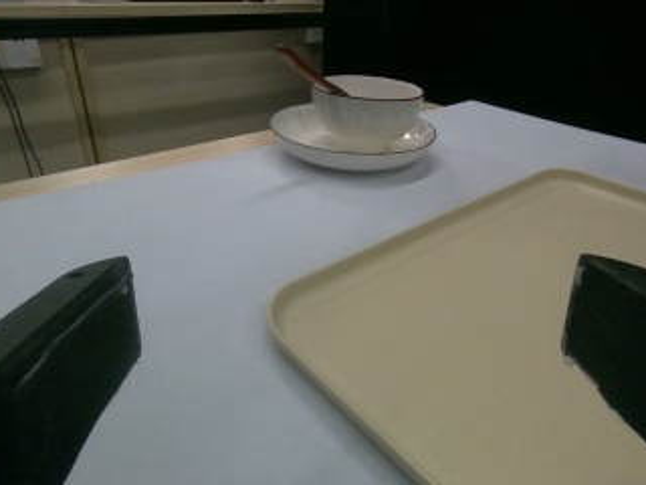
The tray at [505, 312]: more than 0.4 metres from the lens or not? Yes or no?

no

Is the surface at [126, 45] located more distant from the camera compared to the surface at [521, 443]? Yes or no?

yes

Say the depth of the surface at [445, 281]. Give it in m. Just the number.

0.284

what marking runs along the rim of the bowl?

a thin dark line

What depth would a depth sensor at the camera report for the point at [3, 53] (m)? Just the number.

1.123

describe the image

A gripper's two dark fingers reach over a pale tabletop holding a beige tray, with a white bowl and plate further back.

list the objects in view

A bowl on a plate with a brown-handled utensil in it, a beige tray, a table, some cables and two dark gripper fingers.

